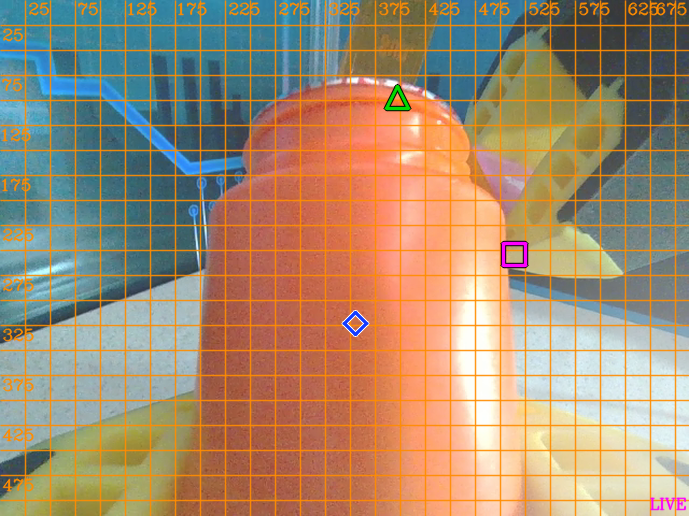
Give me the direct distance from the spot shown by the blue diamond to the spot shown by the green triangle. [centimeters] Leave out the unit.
3.4

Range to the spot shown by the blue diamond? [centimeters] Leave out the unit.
5.2

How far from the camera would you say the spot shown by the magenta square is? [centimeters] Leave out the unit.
13.9

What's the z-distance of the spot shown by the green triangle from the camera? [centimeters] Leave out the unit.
6.2

